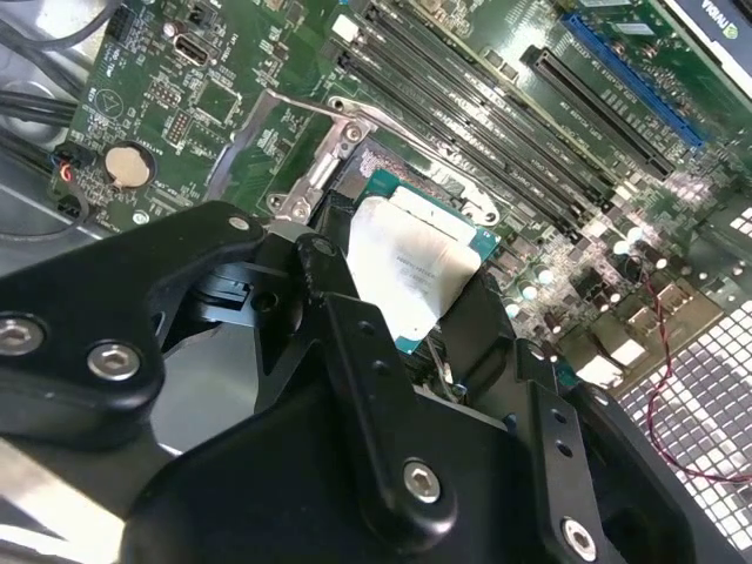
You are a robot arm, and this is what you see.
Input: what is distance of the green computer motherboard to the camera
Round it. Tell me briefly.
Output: Its depth is about 22 cm.
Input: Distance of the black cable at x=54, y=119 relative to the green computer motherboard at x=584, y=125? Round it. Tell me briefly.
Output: Around 25 cm.
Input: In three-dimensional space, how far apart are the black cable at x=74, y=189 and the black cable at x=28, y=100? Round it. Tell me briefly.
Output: Around 5 cm.
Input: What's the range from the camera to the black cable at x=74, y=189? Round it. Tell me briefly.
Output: 21 cm from the camera.
